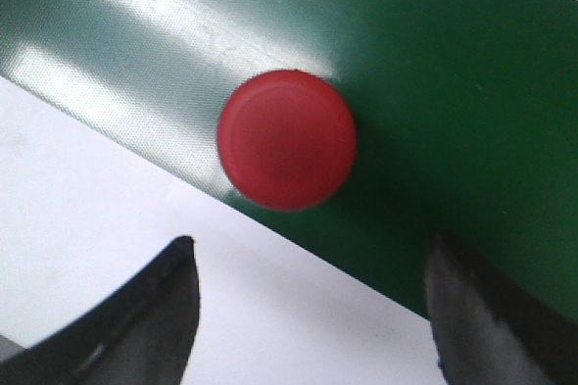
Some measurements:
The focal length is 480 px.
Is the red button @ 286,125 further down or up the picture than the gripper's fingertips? up
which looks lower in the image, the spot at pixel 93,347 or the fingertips the spot at pixel 93,347
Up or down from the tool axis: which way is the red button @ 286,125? up
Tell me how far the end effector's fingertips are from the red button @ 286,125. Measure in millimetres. roughly 39mm
